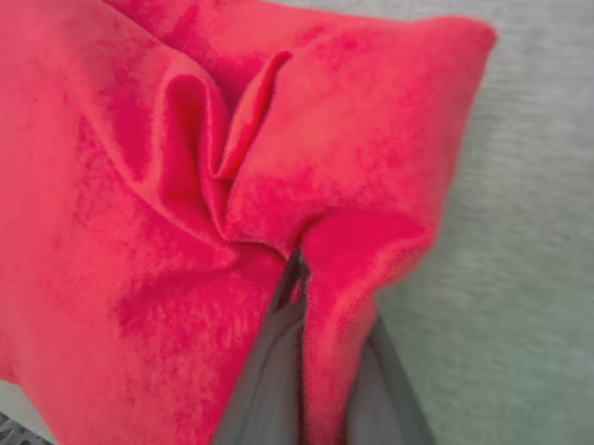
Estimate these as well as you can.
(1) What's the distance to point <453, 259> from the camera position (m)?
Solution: 0.109 meters
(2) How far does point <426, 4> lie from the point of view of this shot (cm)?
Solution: 11.6 centimeters
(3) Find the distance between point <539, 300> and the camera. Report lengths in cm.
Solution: 10.1 centimeters
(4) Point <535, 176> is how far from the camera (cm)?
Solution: 10.3 centimeters
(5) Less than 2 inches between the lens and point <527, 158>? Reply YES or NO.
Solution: NO
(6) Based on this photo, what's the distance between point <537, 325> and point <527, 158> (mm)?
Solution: 49 millimeters
